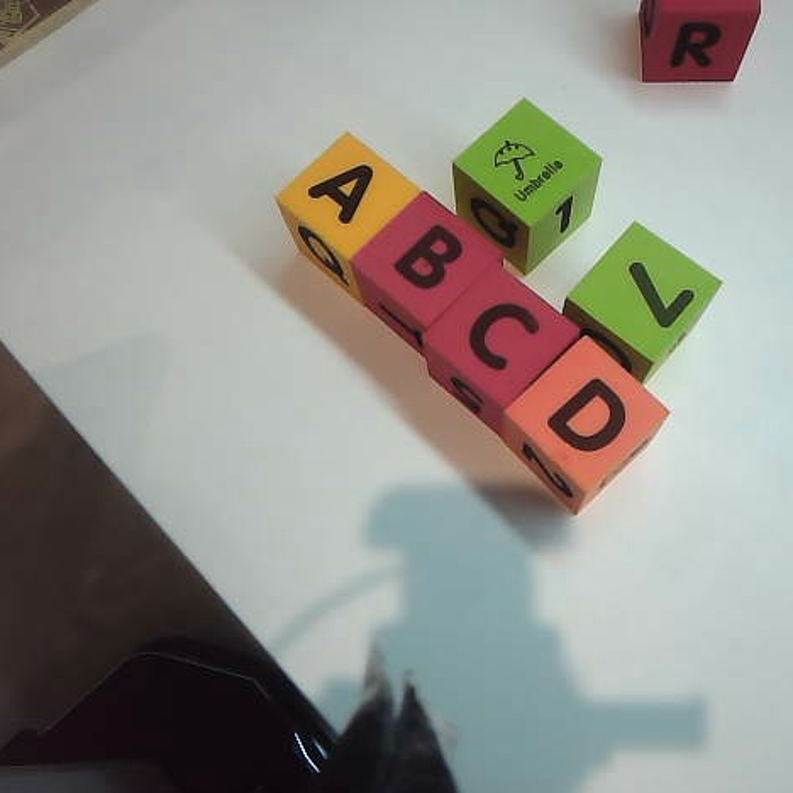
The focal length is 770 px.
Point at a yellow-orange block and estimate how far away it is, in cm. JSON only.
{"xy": [349, 194], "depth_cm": 36.4}
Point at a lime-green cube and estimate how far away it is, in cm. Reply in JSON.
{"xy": [527, 177], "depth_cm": 36.4}
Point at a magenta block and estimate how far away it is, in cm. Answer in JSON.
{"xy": [500, 334], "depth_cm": 34.0}
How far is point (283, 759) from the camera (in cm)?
92.9
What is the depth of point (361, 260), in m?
0.353
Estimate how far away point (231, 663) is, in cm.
101.2
